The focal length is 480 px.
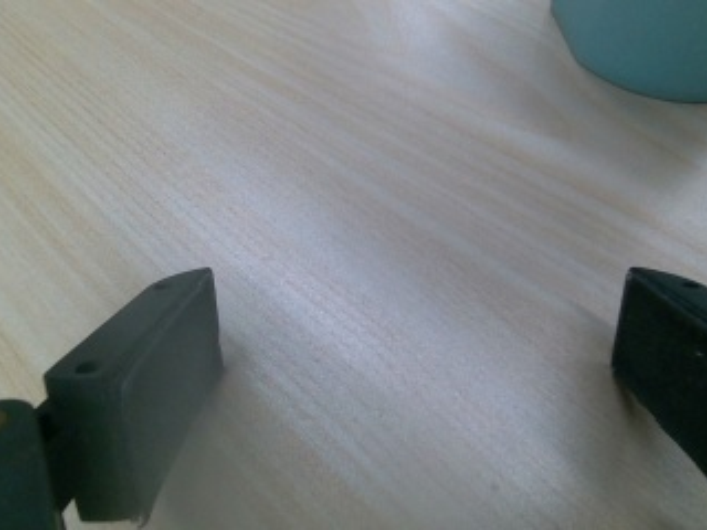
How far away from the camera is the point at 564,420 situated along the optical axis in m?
0.094

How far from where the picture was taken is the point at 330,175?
126 mm

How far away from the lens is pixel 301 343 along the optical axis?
10.5cm

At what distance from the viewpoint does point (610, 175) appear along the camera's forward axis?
122 mm

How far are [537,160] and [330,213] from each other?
0.057 m

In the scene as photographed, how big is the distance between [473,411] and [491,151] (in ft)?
0.227

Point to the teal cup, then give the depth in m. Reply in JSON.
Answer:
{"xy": [697, 43], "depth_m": 0.115}

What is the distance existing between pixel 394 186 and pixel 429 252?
21 millimetres

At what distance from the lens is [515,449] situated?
0.092m

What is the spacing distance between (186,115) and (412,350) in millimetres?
92

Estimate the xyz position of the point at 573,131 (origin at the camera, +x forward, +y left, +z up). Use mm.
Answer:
(129, -61, 37)

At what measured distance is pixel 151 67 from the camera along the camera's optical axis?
0.489 ft

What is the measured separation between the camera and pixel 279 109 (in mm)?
138

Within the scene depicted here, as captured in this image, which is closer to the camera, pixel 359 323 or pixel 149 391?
pixel 149 391

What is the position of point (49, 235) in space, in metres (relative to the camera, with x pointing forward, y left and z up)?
(0.121, 0.075, 0.007)

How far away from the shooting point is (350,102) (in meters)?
0.138

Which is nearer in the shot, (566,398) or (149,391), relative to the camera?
(149,391)

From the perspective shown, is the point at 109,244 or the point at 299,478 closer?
the point at 299,478
